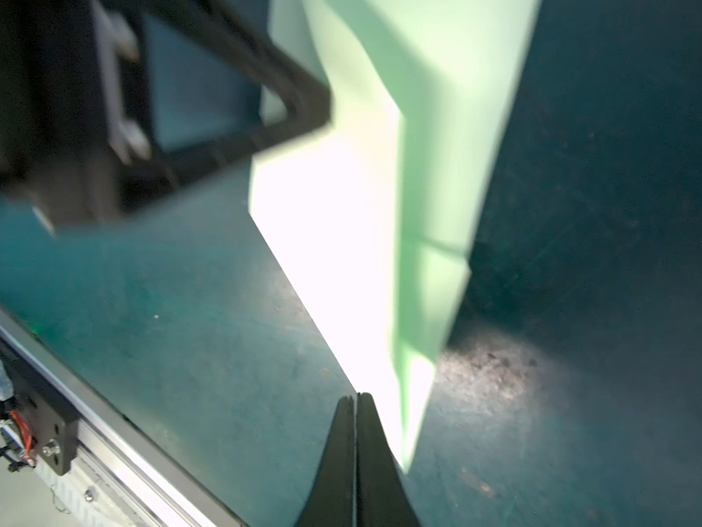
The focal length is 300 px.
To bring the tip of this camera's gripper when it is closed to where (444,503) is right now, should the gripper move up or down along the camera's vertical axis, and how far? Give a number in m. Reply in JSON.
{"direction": "down", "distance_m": 0.057}

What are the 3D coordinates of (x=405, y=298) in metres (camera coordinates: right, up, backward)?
(0.023, -0.013, -0.124)

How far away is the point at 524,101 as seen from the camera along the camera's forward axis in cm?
9.4

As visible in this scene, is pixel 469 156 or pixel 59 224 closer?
pixel 59 224

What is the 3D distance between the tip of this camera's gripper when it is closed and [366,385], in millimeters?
46

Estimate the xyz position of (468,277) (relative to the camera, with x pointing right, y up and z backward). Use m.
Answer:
(0.045, -0.005, -0.113)

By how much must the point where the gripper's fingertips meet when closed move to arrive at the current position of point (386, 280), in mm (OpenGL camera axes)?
(17, 38, -28)

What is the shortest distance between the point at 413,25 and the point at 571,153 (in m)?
0.066

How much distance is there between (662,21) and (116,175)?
0.146 meters

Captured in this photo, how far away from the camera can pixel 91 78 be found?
57 millimetres

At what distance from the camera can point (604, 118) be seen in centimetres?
8.8

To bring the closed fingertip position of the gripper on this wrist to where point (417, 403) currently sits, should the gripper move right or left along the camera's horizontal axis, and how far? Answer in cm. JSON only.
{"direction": "right", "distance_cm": 3.2}

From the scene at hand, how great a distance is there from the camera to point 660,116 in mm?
83

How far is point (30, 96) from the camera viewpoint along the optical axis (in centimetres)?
6.0

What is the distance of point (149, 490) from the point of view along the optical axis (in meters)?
0.236

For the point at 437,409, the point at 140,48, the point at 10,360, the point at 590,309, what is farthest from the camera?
the point at 10,360

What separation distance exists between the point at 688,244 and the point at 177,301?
224mm

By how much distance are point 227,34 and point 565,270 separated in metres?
0.125

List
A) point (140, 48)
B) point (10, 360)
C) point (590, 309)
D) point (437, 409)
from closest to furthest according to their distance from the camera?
point (140, 48) → point (590, 309) → point (437, 409) → point (10, 360)

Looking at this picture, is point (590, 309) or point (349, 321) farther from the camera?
point (349, 321)

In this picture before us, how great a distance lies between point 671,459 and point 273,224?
16.8 centimetres

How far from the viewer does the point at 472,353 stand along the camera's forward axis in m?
0.120

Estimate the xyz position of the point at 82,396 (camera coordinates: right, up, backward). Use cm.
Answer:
(-22.1, -10.2, -24.6)

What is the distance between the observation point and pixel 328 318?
0.461 ft

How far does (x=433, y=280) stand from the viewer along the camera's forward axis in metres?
0.118

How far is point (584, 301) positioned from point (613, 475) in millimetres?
62

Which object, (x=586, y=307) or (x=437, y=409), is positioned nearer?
(x=586, y=307)
